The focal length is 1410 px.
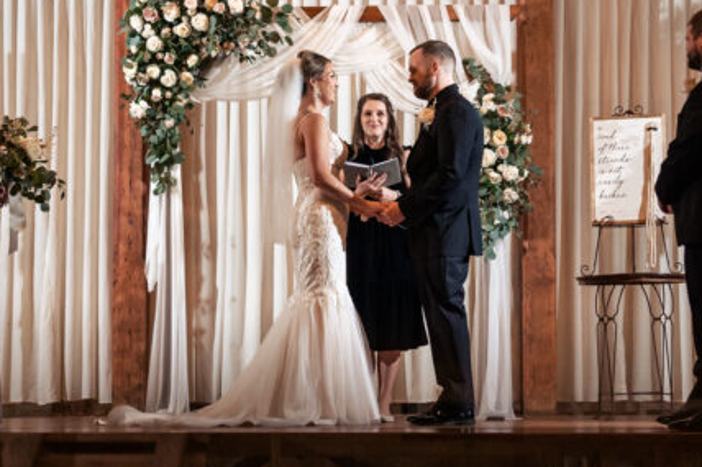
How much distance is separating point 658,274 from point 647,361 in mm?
1210

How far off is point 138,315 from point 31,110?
144 centimetres

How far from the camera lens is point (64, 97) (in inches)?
330

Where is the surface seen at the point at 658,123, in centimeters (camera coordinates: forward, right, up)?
(753, 163, 58)

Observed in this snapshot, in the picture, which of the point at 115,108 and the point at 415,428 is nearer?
the point at 415,428

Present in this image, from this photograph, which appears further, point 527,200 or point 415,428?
point 527,200

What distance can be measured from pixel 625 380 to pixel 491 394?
94 centimetres

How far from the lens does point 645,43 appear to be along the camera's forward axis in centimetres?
834

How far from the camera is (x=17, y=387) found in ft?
26.9

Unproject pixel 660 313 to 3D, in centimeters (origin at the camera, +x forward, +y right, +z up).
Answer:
(808, 177, -46)

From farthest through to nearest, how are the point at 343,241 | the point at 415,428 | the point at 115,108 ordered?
1. the point at 115,108
2. the point at 343,241
3. the point at 415,428

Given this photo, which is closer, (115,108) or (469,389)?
(469,389)

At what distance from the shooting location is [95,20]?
8.45 metres

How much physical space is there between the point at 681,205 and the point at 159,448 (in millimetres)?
2490

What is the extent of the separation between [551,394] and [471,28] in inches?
81.8

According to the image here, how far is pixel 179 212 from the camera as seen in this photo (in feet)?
26.1

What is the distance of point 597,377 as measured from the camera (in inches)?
320

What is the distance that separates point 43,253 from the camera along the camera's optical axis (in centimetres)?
828

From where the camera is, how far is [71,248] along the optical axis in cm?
828

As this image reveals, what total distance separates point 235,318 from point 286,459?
424cm

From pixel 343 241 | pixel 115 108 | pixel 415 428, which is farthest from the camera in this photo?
pixel 115 108

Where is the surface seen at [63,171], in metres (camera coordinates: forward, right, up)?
(8.33, -1.69, 0.36)

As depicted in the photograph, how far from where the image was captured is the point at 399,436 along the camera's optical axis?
3.98 meters
